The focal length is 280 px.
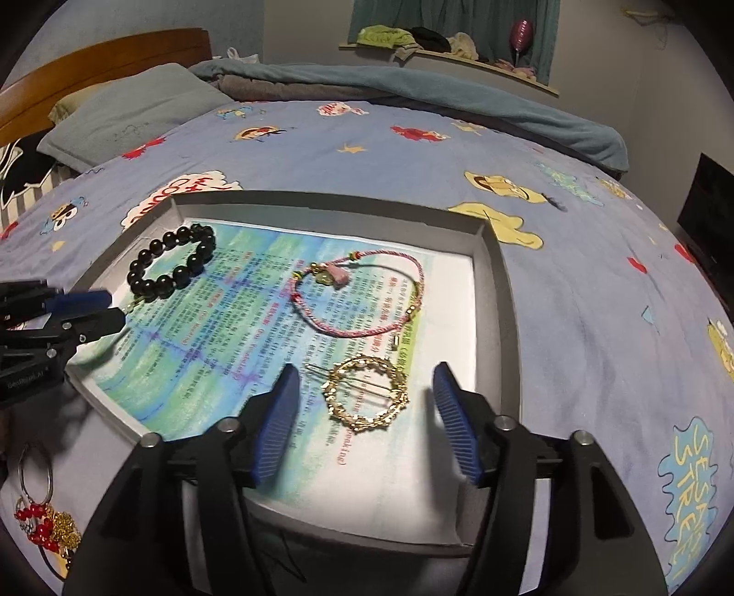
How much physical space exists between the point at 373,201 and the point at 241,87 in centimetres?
109.9

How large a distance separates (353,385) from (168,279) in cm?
15.5

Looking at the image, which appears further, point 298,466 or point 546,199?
point 546,199

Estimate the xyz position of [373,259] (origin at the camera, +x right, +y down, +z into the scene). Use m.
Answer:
(0.007, -0.029, 0.198)

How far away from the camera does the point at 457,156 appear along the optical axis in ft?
1.388

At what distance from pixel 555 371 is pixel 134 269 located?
0.320 meters

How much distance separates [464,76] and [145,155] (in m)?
2.022

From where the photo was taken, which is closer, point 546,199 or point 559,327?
point 559,327

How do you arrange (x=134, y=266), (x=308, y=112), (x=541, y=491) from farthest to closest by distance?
(x=308, y=112)
(x=134, y=266)
(x=541, y=491)

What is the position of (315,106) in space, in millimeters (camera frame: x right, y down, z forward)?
(-143, -590, 700)

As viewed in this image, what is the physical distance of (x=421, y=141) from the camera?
477 mm

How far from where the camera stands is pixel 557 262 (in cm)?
21.6

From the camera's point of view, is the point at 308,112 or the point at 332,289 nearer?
the point at 332,289

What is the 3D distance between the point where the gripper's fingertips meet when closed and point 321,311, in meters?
0.055

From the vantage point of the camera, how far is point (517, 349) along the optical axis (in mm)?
108

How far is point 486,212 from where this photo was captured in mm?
268

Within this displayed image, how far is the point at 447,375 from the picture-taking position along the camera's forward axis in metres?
0.105

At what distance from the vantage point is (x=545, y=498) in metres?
0.087

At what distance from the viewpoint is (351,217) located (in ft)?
0.673

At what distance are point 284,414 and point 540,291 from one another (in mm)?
193

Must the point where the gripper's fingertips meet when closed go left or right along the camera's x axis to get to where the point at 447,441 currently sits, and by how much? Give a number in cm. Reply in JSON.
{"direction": "right", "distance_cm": 3.7}

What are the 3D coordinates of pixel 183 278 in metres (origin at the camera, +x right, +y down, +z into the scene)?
(-0.132, -0.016, 0.177)

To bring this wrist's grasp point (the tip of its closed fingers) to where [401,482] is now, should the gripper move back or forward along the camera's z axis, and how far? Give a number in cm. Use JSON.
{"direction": "back", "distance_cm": 2.9}

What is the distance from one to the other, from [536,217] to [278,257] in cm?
29.0

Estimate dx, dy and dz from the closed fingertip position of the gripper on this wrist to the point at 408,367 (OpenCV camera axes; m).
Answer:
(0.022, -0.002, 0.011)

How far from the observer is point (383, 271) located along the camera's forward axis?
190mm

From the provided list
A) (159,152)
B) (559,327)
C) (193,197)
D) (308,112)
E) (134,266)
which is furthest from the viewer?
(308,112)
